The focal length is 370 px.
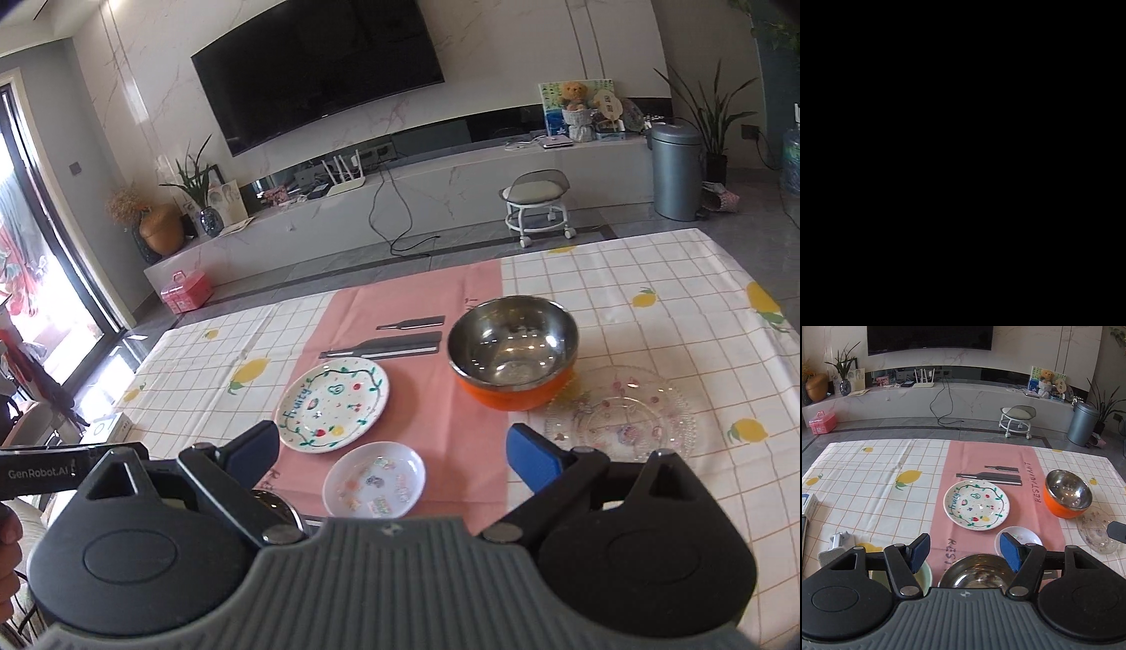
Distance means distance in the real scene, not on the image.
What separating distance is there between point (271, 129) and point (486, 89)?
1104mm

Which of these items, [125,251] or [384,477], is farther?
[125,251]

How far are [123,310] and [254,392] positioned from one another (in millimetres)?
2509

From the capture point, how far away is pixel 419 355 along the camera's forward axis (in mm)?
469

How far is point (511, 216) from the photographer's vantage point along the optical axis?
4.933 ft

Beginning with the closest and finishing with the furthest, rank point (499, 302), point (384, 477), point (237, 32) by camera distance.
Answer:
point (384, 477), point (499, 302), point (237, 32)

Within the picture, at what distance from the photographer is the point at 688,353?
323mm

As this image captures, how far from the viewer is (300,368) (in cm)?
52.6

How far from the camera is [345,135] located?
1.74 meters

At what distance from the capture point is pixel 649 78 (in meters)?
1.19

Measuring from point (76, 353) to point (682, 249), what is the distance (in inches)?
132.47

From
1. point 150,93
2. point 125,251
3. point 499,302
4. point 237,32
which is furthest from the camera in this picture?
point 125,251

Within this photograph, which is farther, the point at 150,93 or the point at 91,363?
the point at 91,363

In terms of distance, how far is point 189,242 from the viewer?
2.19 metres

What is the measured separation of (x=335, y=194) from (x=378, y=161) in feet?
0.97

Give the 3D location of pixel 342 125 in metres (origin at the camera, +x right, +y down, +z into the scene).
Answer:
(-0.264, -1.091, 1.706)

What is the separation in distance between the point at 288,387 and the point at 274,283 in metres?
1.50

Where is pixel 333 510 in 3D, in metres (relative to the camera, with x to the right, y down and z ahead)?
(-0.055, 0.156, 0.311)

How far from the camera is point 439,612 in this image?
0.04 m

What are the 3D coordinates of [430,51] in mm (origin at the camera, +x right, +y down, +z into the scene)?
(160, -1281, 1320)

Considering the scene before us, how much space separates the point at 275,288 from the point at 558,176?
1.40 metres

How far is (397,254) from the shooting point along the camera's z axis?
5.535 ft

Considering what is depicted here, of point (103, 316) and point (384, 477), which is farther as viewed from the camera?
point (103, 316)
